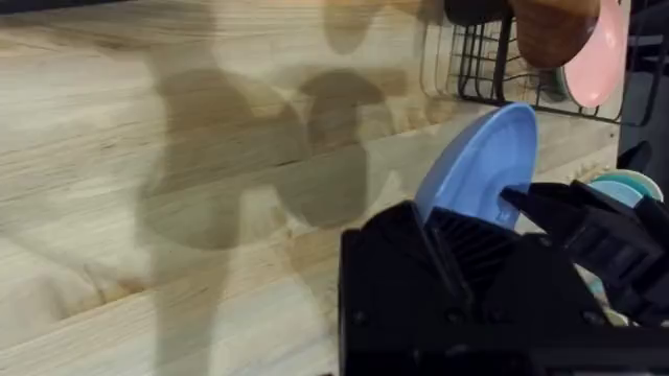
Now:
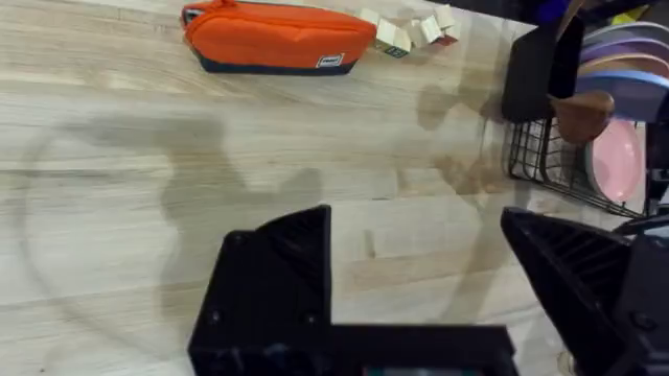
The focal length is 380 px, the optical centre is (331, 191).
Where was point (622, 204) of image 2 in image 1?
[596, 109]
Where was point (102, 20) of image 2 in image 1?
out of view
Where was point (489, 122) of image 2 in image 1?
[431, 28]
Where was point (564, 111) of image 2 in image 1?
[526, 14]
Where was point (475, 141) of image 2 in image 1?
[413, 57]
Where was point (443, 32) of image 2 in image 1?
out of view
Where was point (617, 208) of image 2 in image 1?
[590, 113]
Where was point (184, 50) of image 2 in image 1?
out of view
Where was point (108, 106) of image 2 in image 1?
out of view
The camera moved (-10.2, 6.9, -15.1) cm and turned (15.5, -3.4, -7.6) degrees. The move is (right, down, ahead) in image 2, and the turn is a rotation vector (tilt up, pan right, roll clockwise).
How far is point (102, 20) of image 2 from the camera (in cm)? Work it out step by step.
Match in image 1: out of view, so can't triangulate
Depth ≈ 42.7 cm
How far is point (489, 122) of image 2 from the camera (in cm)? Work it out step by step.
Match in image 1: (431, 28)
Lens distortion: small
With the camera's turn undone = (431, 28) rotated by (-15.5, 3.4, 7.6) degrees = (461, 152)
Shift in y = 152 − 122 = 30 px
Pixels from centre = 152 − 191 = -39 px
Depth = (focal length × move down − pixels from centre × move ahead) / shift = (380 × 6.9 − (-39) × (-15.1)) / 30 = (2622 − 588.9) / 30 = 2033.1 / 30 = 67.8 cm
